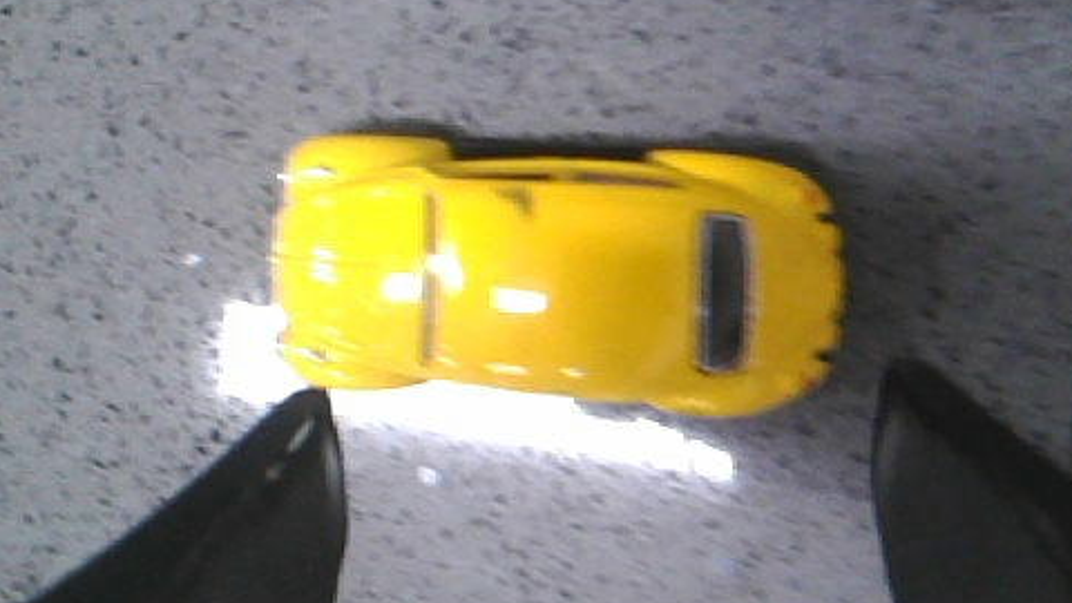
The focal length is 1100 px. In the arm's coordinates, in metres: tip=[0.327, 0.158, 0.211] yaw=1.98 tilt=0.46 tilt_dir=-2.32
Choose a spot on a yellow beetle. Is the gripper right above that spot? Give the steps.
Yellow beetle: pixel (673, 282)
Where the gripper would land: (701, 373)
Offset right in the picture ≈ -0.003 m
Offset up in the picture ≈ 0.015 m
Picture right, in the arm's axes = (cos(yaw), sin(yaw)) = (cos(1.98), sin(1.98)) = (-0.398, 0.917)
Picture up, in the arm's axes = (-sin(yaw), cos(yaw)) = (-0.917, -0.398)
Move = offset right × picture right + offset up × picture up = -0.003 × (-0.398, 0.917) + 0.015 × (-0.917, -0.398) = (-0.013, -0.009) m
New position = tip + move = (0.327, 0.158) + (-0.013, -0.009) = (0.314, 0.149) m
Length of the move = √((-0.013)² + (-0.009)²) = 0.016 m
Lined up (within 0.02 m)? 0.016 < 0.02, so yes
